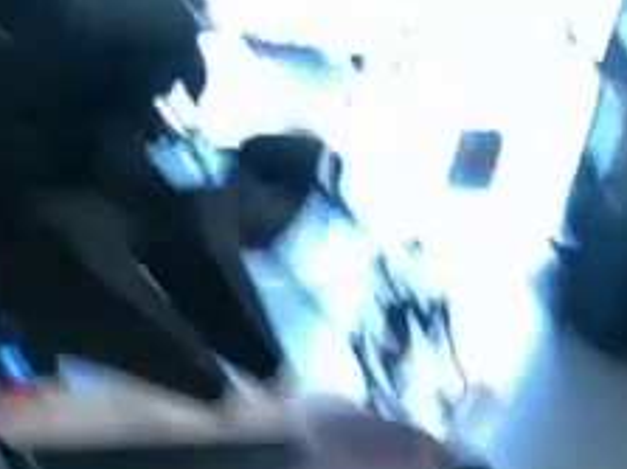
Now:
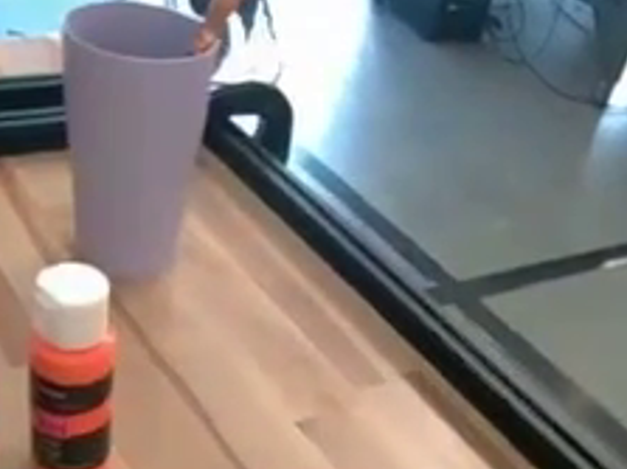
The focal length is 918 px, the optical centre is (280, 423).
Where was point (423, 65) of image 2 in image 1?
[600, 380]
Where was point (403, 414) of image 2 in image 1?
out of view
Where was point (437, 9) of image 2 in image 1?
[611, 329]
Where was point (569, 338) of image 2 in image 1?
out of view
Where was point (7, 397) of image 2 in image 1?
out of view
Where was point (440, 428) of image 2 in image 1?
out of view
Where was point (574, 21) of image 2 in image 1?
out of view
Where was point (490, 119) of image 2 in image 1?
out of view
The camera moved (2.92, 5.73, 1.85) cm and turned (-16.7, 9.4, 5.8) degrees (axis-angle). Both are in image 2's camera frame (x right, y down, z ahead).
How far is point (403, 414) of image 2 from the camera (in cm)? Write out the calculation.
Same point in image 1: out of view, so can't triangulate
Depth: about 46.8 cm
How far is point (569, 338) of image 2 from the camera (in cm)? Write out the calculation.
Same point in image 1: out of view, so can't triangulate
Depth: about 209.4 cm
